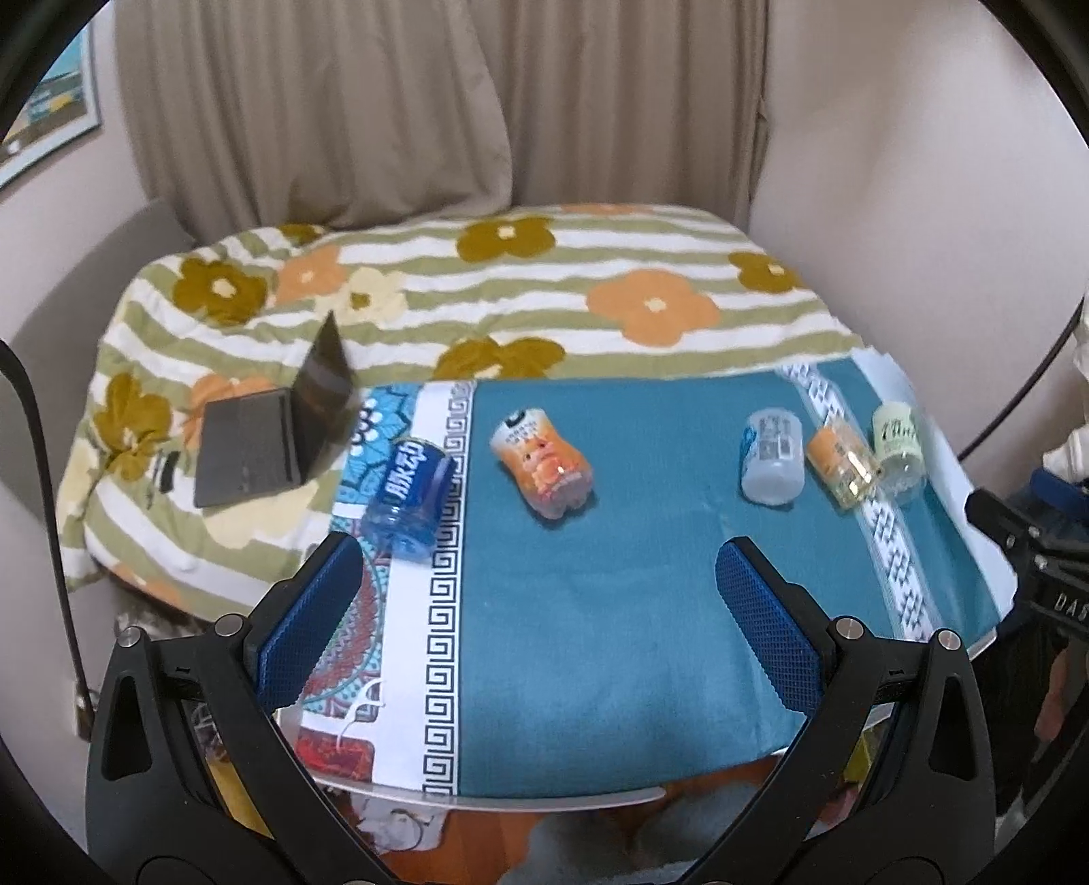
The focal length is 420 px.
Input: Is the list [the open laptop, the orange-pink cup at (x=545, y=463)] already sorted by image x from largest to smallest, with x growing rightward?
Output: No.
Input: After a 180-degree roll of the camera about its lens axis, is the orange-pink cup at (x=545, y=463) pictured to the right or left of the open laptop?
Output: Left.
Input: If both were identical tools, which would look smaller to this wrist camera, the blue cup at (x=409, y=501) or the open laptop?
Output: The open laptop.
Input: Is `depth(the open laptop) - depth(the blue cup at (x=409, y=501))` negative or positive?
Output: Positive.
